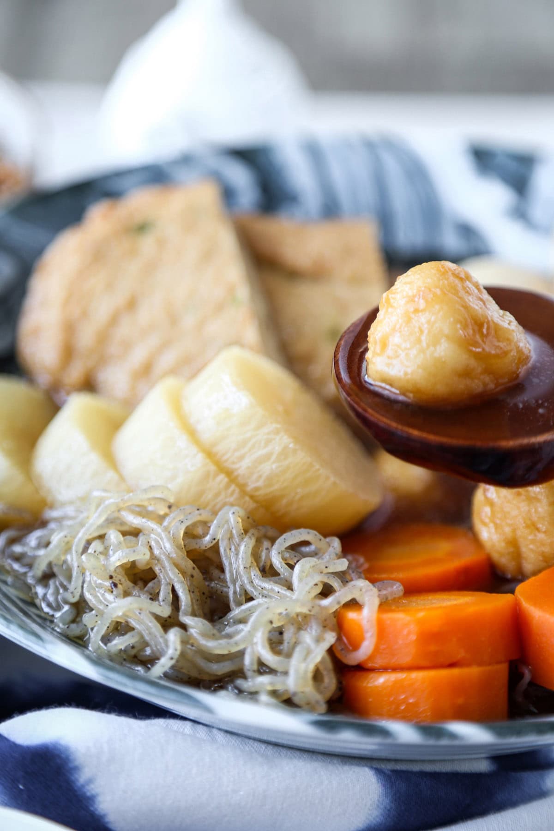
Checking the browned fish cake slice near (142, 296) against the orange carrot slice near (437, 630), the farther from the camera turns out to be the browned fish cake slice.
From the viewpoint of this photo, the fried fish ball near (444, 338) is 9 inches away.
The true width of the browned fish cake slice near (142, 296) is 2 inches.
